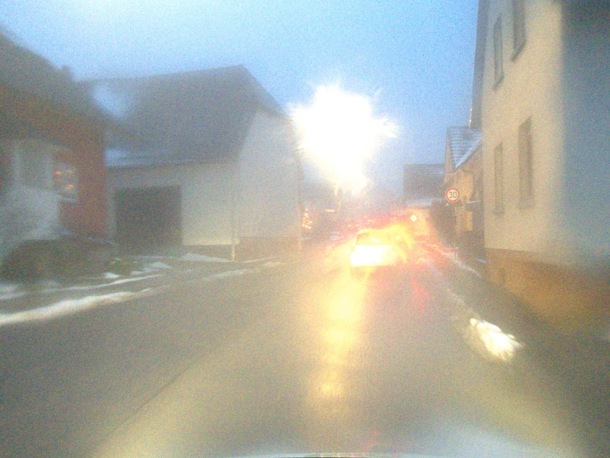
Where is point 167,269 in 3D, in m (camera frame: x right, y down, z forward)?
(-4.69, 1.30, 21.13)

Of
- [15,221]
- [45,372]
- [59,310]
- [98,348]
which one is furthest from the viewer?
[15,221]

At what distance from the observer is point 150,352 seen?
7.45 metres

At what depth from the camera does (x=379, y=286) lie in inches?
753

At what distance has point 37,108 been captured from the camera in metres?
19.0

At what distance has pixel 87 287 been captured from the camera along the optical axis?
15.9 m

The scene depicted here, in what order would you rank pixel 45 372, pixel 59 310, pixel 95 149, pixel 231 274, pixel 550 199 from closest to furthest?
pixel 45 372
pixel 550 199
pixel 59 310
pixel 231 274
pixel 95 149

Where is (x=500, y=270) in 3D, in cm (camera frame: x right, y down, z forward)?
(451, 90, 1408)

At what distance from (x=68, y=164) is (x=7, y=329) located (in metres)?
12.2

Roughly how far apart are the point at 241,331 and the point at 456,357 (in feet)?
10.8

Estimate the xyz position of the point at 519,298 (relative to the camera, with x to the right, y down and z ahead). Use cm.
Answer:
(400, 123, 1139)

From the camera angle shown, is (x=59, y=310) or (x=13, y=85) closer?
(x=59, y=310)

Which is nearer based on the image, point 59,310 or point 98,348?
point 98,348

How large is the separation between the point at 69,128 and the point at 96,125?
2.85ft

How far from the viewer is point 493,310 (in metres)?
10.1

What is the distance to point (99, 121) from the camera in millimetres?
20932

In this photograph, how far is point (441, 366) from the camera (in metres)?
6.75

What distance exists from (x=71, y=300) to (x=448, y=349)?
25.2ft

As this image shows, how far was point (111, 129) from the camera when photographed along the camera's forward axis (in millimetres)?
21981

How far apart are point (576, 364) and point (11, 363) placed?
20.3 ft

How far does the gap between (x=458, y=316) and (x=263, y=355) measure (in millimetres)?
3997

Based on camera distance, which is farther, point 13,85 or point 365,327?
point 13,85

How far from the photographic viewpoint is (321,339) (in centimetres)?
840
